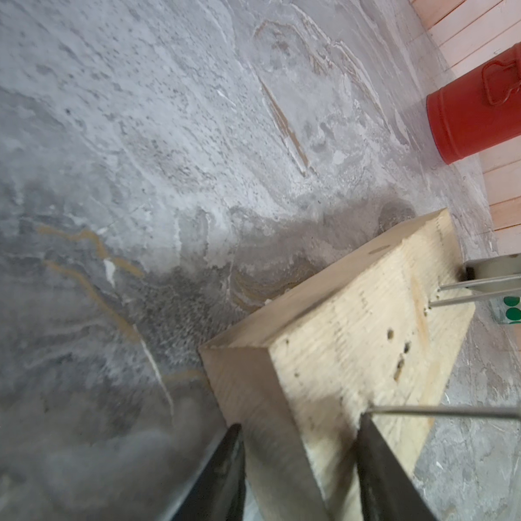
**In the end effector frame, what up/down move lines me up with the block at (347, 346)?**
Up: 0.8 in

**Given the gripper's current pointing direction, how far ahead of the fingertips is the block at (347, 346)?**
Approximately 0.6 in

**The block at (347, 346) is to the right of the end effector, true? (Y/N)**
Y

